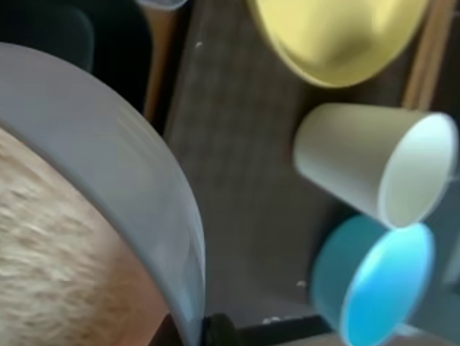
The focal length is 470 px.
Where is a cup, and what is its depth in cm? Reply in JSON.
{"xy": [375, 151], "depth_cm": 27.8}
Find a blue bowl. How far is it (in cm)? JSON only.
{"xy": [375, 300], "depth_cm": 44.3}
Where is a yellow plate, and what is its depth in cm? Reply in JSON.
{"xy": [339, 23], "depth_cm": 33.0}
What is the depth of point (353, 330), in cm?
41.5
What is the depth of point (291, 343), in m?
0.419
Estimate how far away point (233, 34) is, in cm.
28.3
